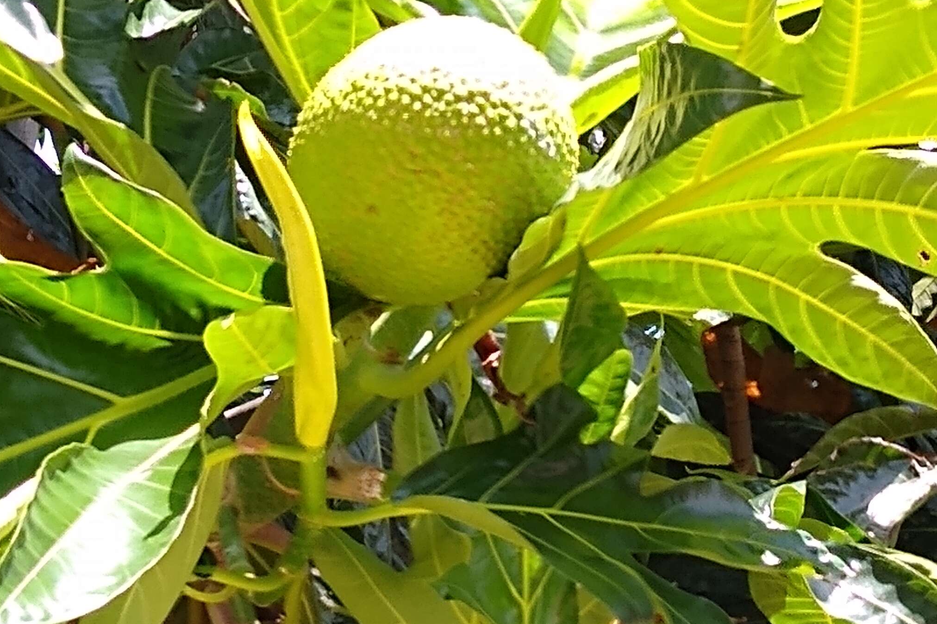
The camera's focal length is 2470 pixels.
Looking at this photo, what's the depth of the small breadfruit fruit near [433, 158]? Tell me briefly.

Approximately 108.9 cm.

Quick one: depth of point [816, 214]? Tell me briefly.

About 111.9 cm from the camera.

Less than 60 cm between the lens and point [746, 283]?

No.

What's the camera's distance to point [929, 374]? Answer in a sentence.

I'd say 113.6 cm.

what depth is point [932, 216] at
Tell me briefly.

109.5 cm, roughly.

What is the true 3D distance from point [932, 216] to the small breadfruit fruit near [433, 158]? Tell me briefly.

Around 22.3 cm, point to point.

